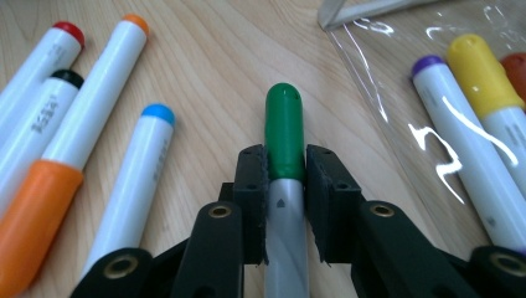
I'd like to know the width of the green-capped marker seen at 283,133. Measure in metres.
I'd say 0.014 metres.

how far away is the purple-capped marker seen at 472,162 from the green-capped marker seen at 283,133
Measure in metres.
Just about 0.080 metres.

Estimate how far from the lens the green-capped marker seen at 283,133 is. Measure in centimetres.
That's 9.4 centimetres.

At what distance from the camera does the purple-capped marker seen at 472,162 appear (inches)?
Maybe 4.3 inches.

